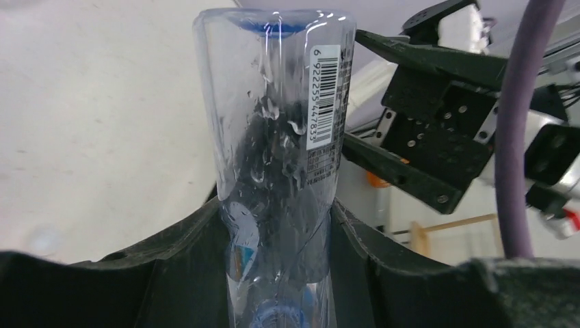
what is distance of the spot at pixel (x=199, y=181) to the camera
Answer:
About 499 mm from the camera.
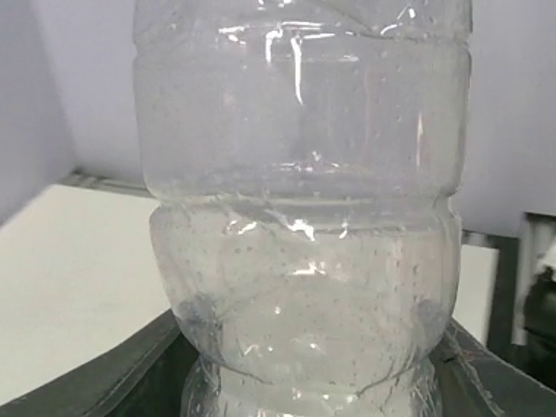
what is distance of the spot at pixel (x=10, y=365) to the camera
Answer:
About 725 mm from the camera.
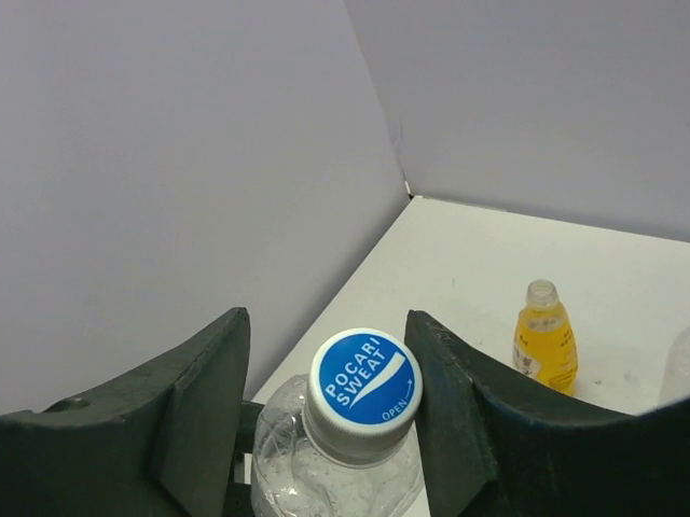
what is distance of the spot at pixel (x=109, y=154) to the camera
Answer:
About 527 mm from the camera.
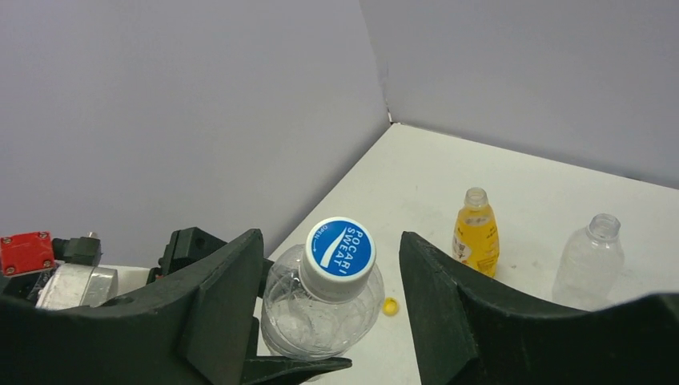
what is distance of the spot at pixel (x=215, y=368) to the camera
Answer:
About 92 mm from the camera.
